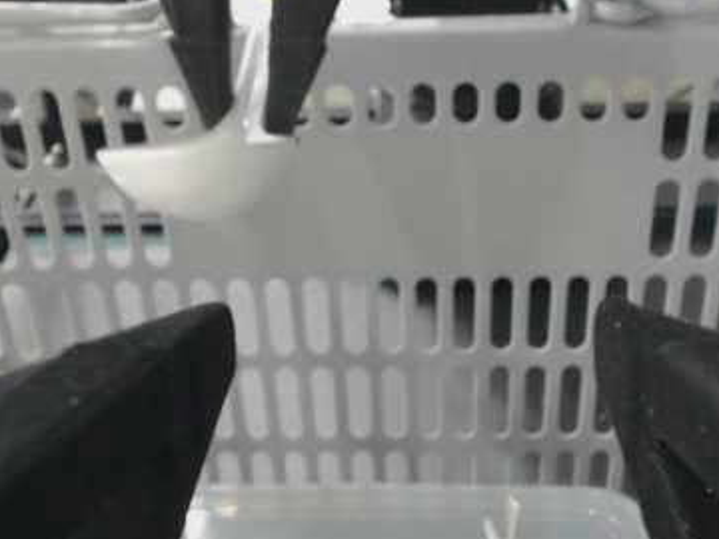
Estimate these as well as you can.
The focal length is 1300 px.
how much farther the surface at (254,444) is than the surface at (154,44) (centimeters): 6.0
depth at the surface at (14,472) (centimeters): 9.3
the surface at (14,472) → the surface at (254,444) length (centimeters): 34.2
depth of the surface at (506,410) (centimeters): 40.6
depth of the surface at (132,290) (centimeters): 40.0
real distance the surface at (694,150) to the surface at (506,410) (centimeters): 9.9
